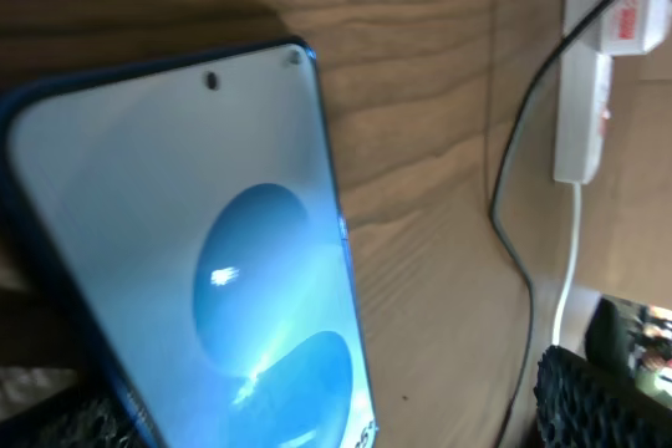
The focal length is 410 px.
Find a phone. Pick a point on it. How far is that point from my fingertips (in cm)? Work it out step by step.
Where the fingertips would meet: pixel (355, 367), depth ≈ 9.5 cm
Phone: pixel (154, 162), depth ≈ 7.5 cm
Forward = object depth − fingertip depth = 7.5 − 9.5 = -2.0 cm
Right of the fingertips ≈ -3.7 cm
Down from the fingertips ≈ -4.5 cm
Distance = √(forward² + right² + down²) = √((-2.0)² + (-3.7)² + (-4.5)²) = 6.2 cm
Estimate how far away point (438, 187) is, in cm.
18.7
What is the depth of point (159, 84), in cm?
7.4
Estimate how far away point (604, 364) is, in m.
1.77
